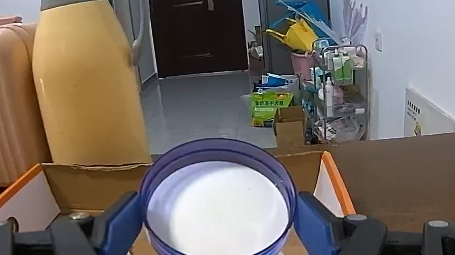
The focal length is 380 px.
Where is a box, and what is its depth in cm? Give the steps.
Location: (289, 119)
Endpoints: (273, 128), (304, 126)
Apparent size = √((304 - 273)² + (128 - 126)²) = 31 px
True size ≈ 17.6 cm
Depth = focal length · true size / apparent size = 380 · 17.6 / 31 = 215.7 cm
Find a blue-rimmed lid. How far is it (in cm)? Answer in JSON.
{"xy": [241, 153], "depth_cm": 16.3}
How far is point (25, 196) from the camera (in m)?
0.369
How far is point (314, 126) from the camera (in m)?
2.245
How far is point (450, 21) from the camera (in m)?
0.967
